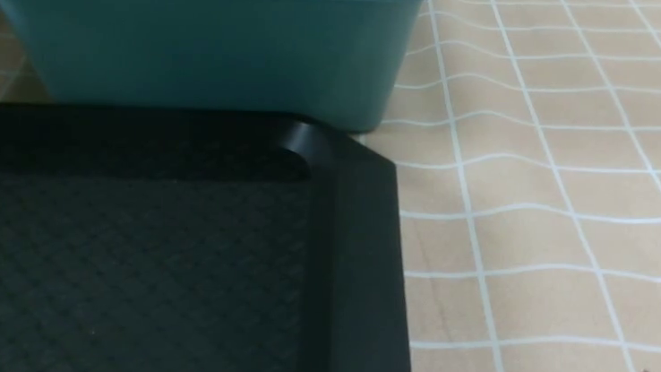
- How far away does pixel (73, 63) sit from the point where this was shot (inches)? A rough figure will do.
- 15 in
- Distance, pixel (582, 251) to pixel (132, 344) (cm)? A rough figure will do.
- 19 cm
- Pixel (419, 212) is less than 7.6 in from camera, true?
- no
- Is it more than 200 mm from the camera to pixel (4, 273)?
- yes
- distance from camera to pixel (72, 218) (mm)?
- 357 mm
